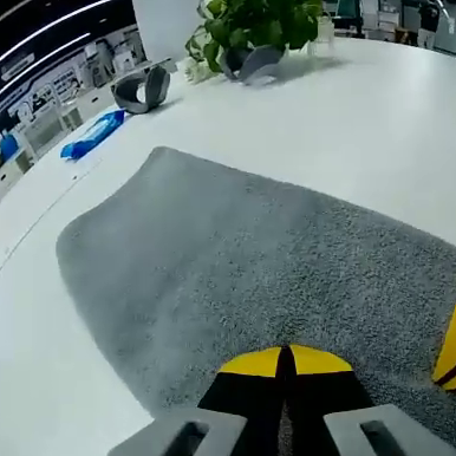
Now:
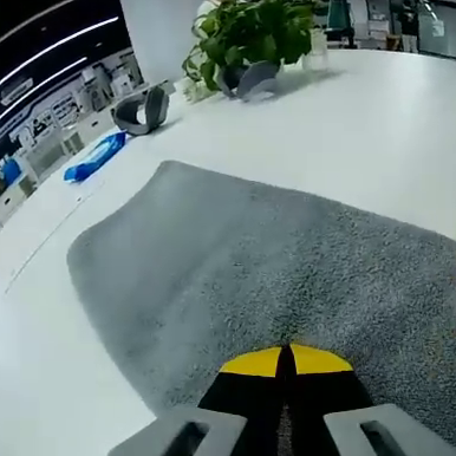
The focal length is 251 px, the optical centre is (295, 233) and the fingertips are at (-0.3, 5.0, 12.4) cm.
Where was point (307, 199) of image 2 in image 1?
[303, 193]
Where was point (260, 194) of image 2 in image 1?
[255, 187]
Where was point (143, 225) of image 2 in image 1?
[137, 206]
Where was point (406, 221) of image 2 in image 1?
[403, 220]
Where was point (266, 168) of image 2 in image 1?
[263, 155]
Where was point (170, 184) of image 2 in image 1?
[163, 172]
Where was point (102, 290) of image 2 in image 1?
[92, 282]
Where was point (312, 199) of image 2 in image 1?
[308, 193]
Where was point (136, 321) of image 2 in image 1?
[127, 317]
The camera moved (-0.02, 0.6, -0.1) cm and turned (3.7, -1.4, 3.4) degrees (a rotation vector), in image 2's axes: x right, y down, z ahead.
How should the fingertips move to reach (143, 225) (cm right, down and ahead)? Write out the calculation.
In image 1: (137, 206)
Lens distortion: too large to triangulate
Estimated depth: about 21.0 cm
Right of the camera: about -14.6 cm
Down from the camera: about -0.8 cm
From the fingertips = (right, down, depth) - fingertips = (-14.6, -0.8, 21.0) - (-0.3, 5.0, 12.4) = (-14.3, -5.8, 8.6) cm
Between the fingers? no
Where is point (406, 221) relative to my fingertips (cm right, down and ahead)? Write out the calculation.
In image 1: (403, 220)
Lens distortion: small
With the camera's turn undone = (403, 220) rotated by (-3.7, 1.4, -3.4) degrees = (410, 230)
Disparity in y = 230 - 221 = 9 px, too small to triangulate
Estimated depth: about 18.2 cm
Right of the camera: about 8.7 cm
Down from the camera: about -0.9 cm
From the fingertips = (right, down, depth) - fingertips = (8.7, -0.9, 18.2) - (-0.3, 5.0, 12.4) = (9.0, -5.9, 5.8) cm
Between the fingers? no
